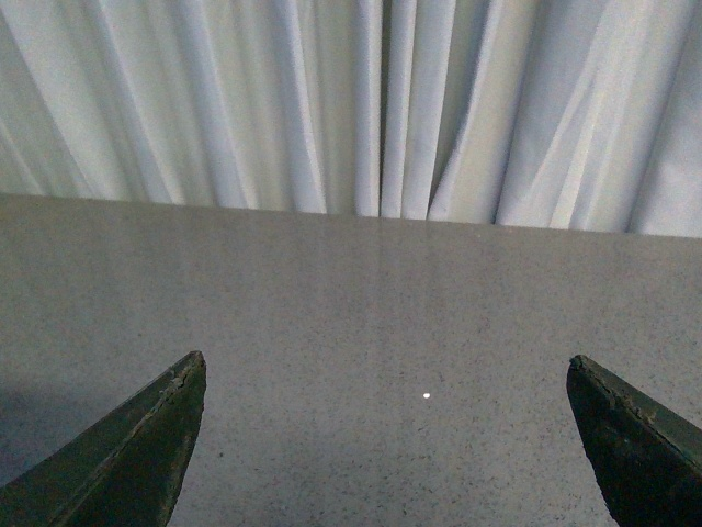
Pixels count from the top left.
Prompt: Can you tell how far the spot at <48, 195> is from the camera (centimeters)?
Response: 80.7 cm

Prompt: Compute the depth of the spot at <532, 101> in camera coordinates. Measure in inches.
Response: 20.8 in

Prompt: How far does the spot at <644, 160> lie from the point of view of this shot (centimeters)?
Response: 56.5 cm

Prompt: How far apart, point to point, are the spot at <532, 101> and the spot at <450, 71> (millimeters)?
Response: 107 mm

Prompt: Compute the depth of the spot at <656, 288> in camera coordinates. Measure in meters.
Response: 0.498 m

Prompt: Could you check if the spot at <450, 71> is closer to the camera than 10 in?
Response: No

